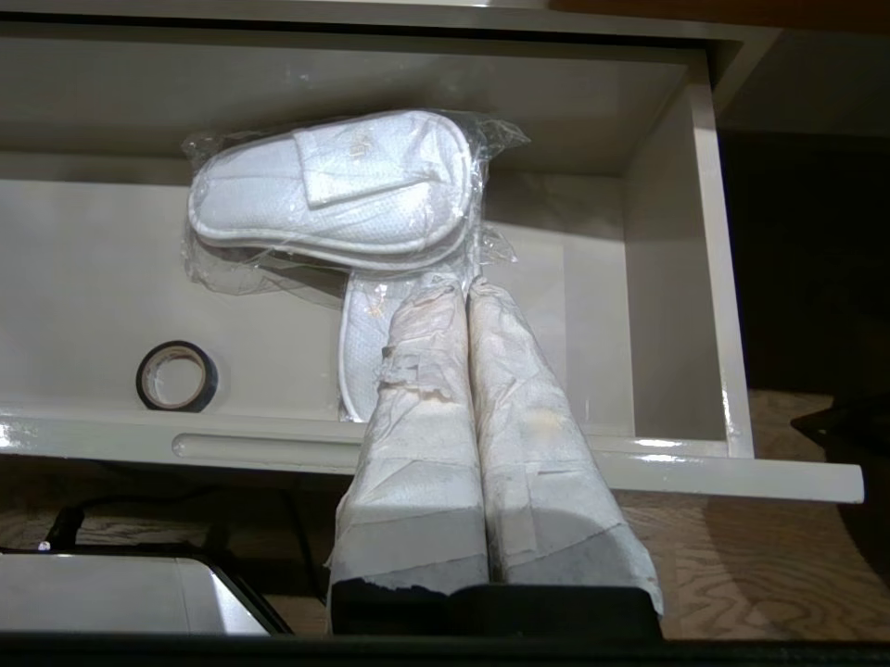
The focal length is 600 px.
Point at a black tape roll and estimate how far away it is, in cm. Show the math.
Pixel: (171, 350)
Edge pixels: (136, 376), (217, 376)
Size in the image = 217 − 136 = 81 px
Real size ≈ 6.7 cm
Depth = focal length × real size / size in the image = 600 × 6.7 / 81 = 49.6 cm
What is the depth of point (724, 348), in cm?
36.5
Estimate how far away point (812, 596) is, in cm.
84.3
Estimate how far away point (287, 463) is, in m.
0.308
